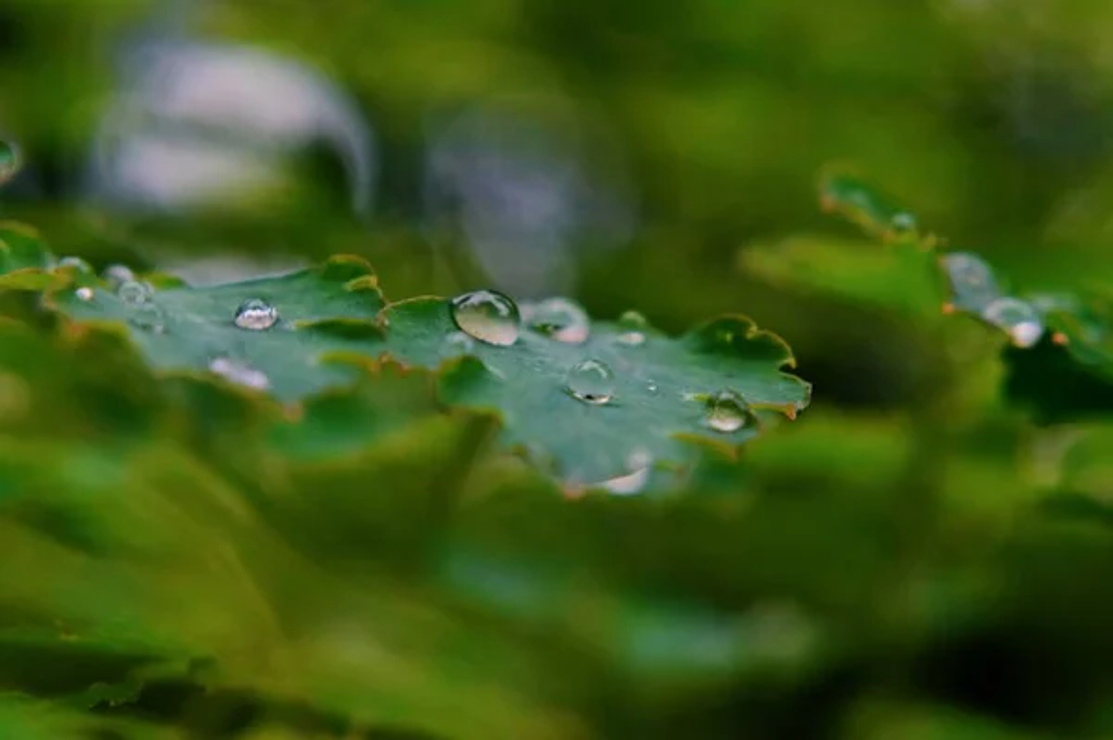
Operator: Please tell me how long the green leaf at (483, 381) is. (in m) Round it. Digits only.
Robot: 0.05
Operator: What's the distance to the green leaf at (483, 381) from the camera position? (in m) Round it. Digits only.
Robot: 0.11
